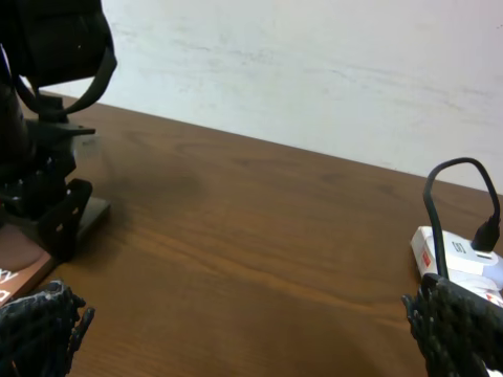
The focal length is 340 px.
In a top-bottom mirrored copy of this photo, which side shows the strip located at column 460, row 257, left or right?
right
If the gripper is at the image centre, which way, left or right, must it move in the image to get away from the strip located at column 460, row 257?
left
